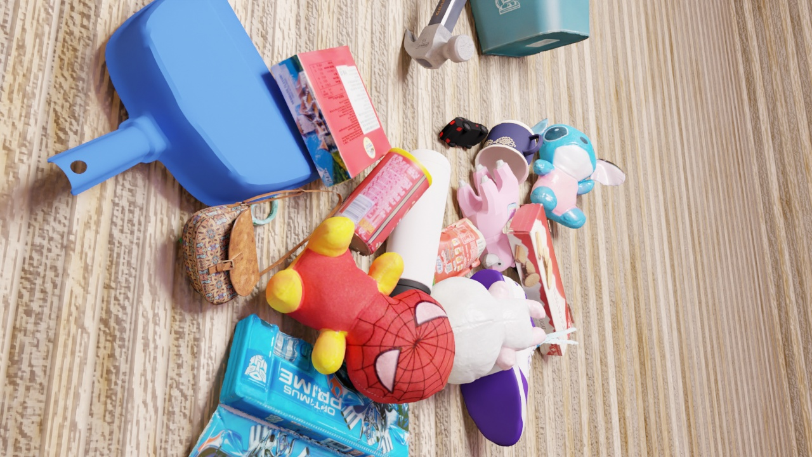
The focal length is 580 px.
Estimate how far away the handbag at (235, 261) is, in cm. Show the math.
Edges: (183, 229), (330, 191)
Real size parallel to the image plane ≈ 15.6 cm
Size in pixels = √((330 − 183)² + (229 − 191)²) = 152 px
Distance = focal length × real size / size in pixels = 580 × 15.6 / 152 = 59.5 cm
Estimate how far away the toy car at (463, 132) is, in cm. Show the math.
Edges: (439, 132), (488, 132)
Real size parallel to the image plane ≈ 7.5 cm
Size in pixels = 488 − 439 = 49 px
Distance = focal length × real size / size in pixels = 580 × 7.5 / 49 = 88.8 cm
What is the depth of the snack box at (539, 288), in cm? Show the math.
Edges: (521, 205), (560, 355)
Real size parallel to the image plane ≈ 24.8 cm
Size in pixels = √((560 − 521)² + (355 − 205)²) = 155 px
Distance = focal length × real size / size in pixels = 580 × 24.8 / 155 = 92.8 cm
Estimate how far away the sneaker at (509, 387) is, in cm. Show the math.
Edges: (505, 276), (490, 441)
Real size parallel to the image plane ≈ 24.4 cm
Size in pixels = √((505 − 490)² + (441 − 276)²) = 166 px
Distance = focal length × real size / size in pixels = 580 × 24.4 / 166 = 85.3 cm
